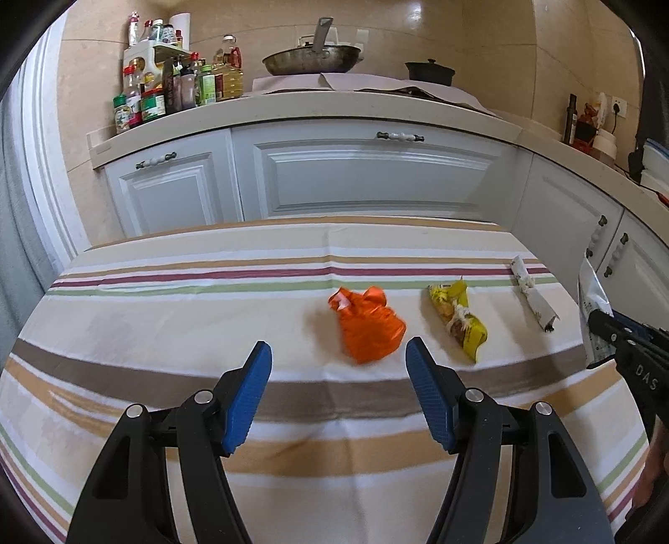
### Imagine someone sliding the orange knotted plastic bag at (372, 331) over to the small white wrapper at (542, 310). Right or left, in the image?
right

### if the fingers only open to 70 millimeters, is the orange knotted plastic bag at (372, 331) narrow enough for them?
yes

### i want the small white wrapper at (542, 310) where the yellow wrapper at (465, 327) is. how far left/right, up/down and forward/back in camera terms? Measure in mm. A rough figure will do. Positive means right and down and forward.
-102, 6, -15

